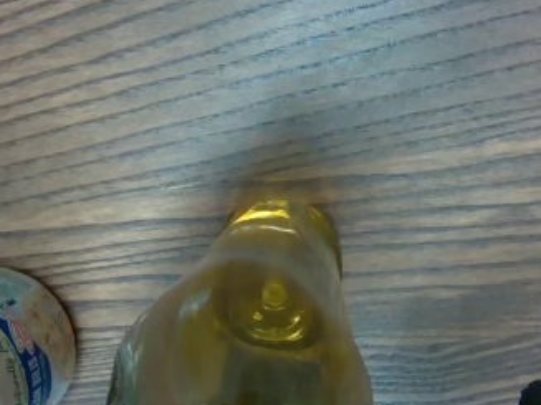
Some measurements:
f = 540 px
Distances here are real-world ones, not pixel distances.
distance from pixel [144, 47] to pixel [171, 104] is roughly 23 millimetres
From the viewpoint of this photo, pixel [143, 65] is 200 millimetres away.
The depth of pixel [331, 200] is 201 millimetres.
